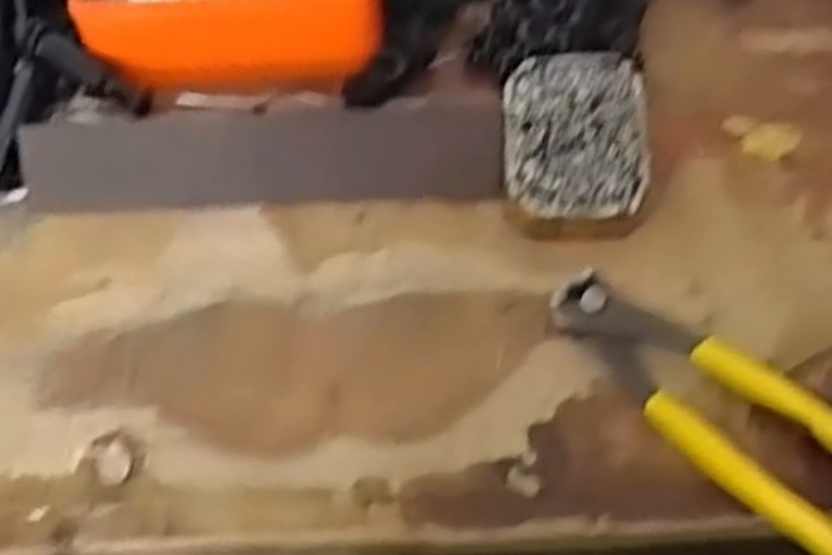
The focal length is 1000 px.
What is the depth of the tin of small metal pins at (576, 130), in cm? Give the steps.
Endpoints: (576, 51), (576, 230)
Physical size ≈ 8.0 cm
Apparent size = 230 - 51 = 179 px
Distance = focal length × physical size / apparent size = 1000 × 8.0 / 179 = 44.7 cm
